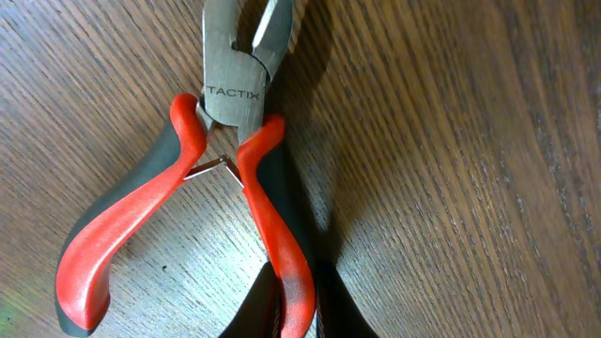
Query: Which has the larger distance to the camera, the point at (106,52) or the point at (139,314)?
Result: point at (139,314)
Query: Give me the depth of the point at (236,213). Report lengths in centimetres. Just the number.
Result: 8.9
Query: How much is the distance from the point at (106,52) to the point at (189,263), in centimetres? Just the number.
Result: 6.6
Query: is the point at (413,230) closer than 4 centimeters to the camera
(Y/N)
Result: N
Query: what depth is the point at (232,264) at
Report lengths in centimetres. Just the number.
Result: 9.9
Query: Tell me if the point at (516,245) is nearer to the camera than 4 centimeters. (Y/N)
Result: N
